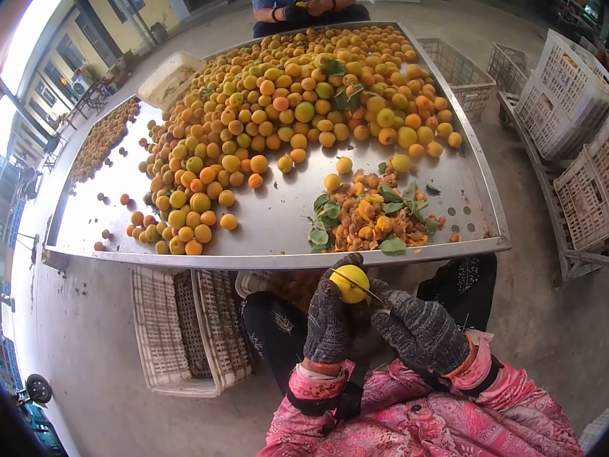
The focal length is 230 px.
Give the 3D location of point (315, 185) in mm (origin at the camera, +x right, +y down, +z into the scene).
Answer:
(25, -96, 520)

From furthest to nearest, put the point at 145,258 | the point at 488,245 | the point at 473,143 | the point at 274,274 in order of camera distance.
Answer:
the point at 274,274 > the point at 145,258 > the point at 473,143 > the point at 488,245

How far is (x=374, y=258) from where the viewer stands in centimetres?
38.3

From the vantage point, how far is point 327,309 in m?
0.244

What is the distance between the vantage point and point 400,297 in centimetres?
22.5

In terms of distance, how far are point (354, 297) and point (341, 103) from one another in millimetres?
473

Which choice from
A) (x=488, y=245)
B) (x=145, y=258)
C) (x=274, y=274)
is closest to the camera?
(x=488, y=245)

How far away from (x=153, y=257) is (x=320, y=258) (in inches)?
16.07

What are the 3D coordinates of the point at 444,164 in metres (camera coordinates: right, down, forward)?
(0.332, -0.151, 0.468)

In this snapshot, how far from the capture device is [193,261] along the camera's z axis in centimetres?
44.8

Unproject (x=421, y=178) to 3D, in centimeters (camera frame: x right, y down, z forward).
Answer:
(26.4, -11.2, 47.1)

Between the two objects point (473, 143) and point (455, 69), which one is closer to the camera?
point (473, 143)

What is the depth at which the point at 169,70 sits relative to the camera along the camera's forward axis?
811mm

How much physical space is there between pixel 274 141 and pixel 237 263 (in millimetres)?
315

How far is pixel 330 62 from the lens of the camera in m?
0.474

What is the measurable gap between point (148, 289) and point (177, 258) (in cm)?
48.7

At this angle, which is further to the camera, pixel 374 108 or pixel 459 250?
pixel 374 108

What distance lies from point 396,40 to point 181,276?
1.300m

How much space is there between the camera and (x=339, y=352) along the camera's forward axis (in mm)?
262

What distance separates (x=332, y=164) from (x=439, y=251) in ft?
1.010

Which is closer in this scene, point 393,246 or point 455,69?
point 393,246

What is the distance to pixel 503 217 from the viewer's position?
343mm

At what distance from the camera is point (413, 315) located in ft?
0.703
